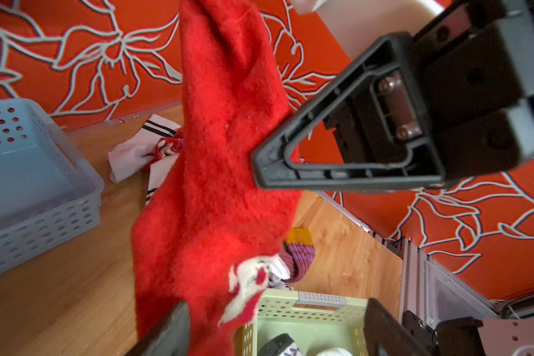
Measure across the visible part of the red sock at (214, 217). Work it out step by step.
Physical span ≈ 12.9 cm
Opposite edges: (191, 332), (258, 12)
Apparent span = √((258 - 191)² + (332 - 12)²) = 327 px
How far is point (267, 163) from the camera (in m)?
0.092
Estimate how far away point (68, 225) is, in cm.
29.8
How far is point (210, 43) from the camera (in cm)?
9.5
